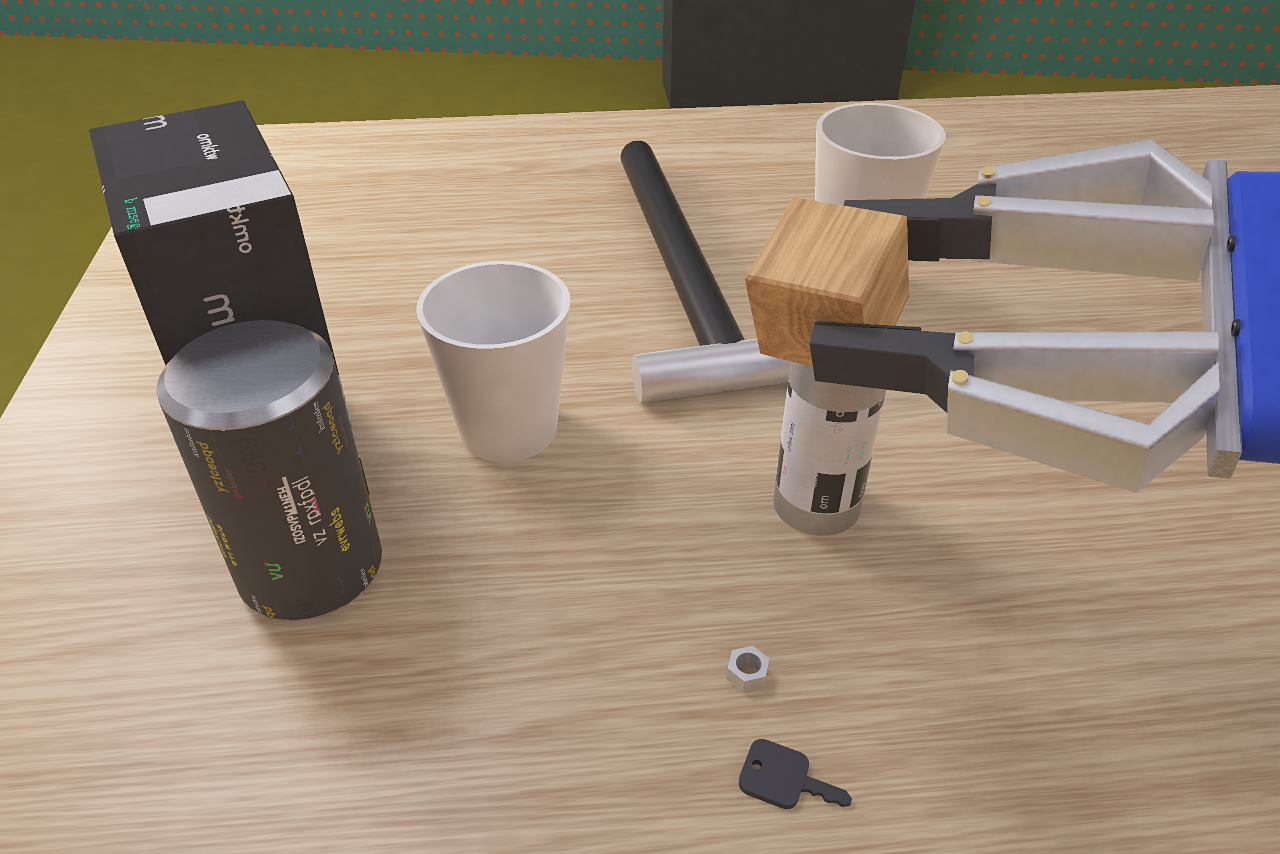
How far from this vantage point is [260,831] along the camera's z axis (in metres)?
0.375

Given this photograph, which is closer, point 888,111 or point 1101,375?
point 1101,375

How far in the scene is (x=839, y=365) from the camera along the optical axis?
321mm

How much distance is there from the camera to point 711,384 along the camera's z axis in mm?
551

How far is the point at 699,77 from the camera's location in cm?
267.5

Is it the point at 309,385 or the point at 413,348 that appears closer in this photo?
the point at 309,385

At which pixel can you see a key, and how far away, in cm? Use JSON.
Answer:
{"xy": [783, 777], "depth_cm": 38.8}

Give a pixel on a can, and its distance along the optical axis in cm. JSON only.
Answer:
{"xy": [274, 465], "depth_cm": 38.3}

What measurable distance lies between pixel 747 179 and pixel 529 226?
0.566 feet

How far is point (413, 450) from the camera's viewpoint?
1.741ft

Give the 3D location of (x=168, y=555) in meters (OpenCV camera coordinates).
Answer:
(-0.224, 0.061, 0.476)

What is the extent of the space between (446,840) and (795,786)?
0.133m

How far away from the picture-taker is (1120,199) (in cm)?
34.5

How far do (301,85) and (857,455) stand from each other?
2808 mm

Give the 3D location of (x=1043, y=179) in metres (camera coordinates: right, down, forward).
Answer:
(0.136, -0.084, 0.339)

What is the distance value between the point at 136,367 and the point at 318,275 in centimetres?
12.7

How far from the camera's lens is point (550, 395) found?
1.658 feet

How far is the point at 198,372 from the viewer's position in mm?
384

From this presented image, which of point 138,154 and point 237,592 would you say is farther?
point 237,592
